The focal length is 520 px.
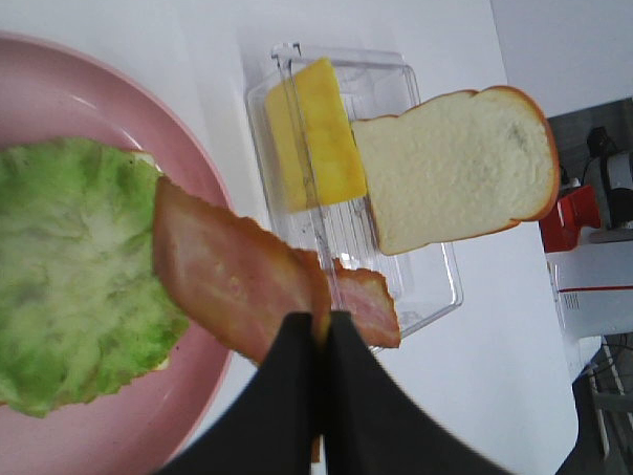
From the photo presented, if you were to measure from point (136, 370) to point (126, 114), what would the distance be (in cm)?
12.3

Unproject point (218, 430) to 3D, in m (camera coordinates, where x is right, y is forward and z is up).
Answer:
(-0.014, 0.074, -0.027)

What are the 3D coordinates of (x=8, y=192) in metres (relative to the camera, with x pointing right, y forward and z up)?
(-0.124, 0.208, 0.018)

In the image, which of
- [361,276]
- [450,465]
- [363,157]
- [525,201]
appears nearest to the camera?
[450,465]

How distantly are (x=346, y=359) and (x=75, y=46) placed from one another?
0.245m

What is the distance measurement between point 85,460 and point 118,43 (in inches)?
8.26

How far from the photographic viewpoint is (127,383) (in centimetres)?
23.7

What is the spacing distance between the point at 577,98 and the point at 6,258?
1.949ft

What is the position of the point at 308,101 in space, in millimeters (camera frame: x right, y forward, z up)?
(-4, 292, 78)

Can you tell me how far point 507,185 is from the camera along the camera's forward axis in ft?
1.138

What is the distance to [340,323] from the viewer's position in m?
0.110

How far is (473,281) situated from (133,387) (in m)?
0.356

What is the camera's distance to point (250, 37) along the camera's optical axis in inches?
13.68

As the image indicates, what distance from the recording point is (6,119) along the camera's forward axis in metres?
0.230

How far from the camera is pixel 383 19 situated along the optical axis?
45.8 centimetres

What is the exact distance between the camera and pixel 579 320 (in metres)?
1.741

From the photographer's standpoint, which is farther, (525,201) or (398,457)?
(525,201)

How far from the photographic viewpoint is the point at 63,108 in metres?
0.244

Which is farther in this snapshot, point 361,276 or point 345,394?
point 361,276

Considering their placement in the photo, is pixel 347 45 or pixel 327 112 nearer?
pixel 327 112

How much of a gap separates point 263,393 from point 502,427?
498 millimetres

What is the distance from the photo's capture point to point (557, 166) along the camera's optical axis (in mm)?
340

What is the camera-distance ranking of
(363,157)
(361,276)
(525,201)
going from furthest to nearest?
(363,157) → (525,201) → (361,276)
